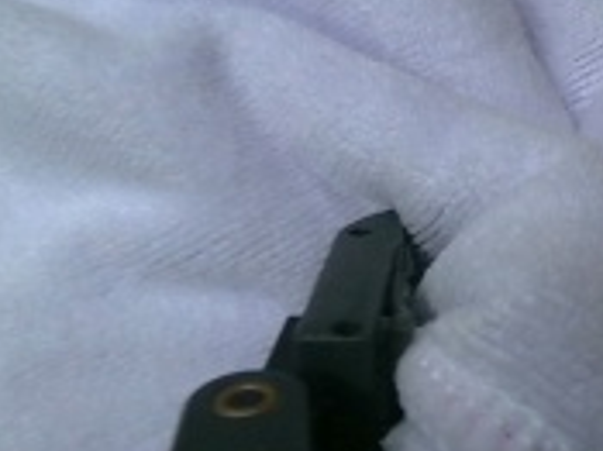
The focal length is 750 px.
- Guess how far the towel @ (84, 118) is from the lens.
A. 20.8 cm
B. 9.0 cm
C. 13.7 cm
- C
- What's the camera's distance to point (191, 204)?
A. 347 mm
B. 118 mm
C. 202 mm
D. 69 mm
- B
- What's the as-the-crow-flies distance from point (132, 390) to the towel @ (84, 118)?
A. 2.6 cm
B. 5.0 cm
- B
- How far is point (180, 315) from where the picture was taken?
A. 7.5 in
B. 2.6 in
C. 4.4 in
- C
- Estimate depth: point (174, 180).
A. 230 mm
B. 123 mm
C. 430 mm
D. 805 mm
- B
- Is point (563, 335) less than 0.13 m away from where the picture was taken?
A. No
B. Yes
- B
